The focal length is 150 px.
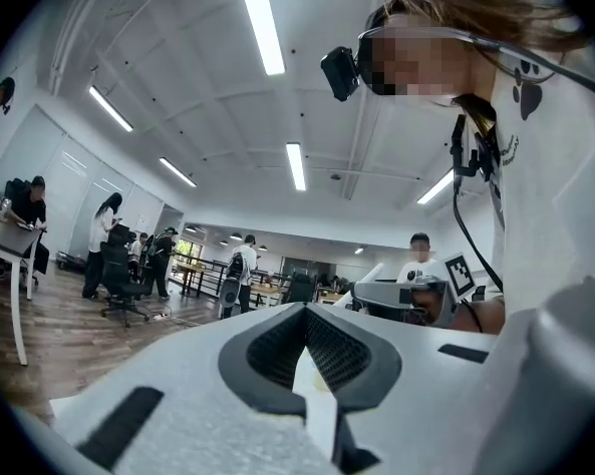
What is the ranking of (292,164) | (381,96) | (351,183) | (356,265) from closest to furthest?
(381,96)
(292,164)
(351,183)
(356,265)

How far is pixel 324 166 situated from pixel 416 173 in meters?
2.202

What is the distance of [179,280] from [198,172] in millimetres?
3932

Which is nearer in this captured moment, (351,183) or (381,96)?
(381,96)

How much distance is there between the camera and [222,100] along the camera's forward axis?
210.3 cm

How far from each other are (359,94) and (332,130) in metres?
0.858

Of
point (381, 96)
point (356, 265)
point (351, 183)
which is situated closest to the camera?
point (381, 96)

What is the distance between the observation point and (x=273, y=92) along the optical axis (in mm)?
1928

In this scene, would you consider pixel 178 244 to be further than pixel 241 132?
Yes

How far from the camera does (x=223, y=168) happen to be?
410.2 cm

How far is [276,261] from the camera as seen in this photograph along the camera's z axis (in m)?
5.427

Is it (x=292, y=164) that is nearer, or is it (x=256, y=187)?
(x=292, y=164)

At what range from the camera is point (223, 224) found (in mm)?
4523

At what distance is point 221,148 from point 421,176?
5071 millimetres

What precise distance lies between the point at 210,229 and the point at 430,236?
306.72 inches

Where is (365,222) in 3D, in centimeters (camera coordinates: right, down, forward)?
(190.9, -39.7, 398.4)

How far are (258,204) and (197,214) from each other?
236.2 centimetres

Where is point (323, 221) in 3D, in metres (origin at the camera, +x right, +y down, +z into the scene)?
(0.727, -0.432, 4.151)

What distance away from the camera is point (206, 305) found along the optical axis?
3279mm

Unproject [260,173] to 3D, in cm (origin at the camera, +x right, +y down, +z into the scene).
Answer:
(-111.8, -189.0, 422.2)

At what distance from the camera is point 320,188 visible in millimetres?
4304

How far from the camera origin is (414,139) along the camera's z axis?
1997mm

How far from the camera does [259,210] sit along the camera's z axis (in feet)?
14.613
